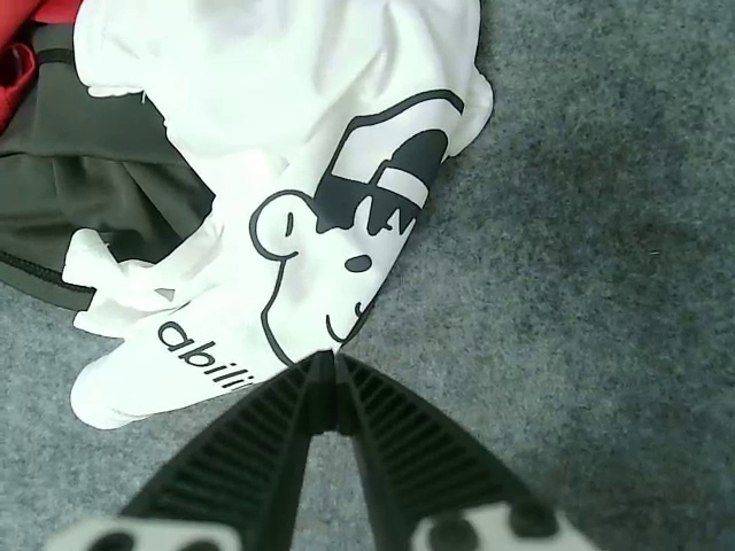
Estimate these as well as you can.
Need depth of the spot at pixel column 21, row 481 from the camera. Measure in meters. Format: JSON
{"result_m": 0.281}
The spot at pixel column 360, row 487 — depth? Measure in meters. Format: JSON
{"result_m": 0.258}
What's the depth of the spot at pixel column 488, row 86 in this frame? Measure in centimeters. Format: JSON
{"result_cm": 23.6}
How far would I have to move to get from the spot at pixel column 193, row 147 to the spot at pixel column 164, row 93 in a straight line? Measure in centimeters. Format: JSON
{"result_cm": 1.9}
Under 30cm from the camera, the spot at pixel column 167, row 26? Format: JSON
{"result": true}
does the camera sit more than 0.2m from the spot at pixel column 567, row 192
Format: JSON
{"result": true}
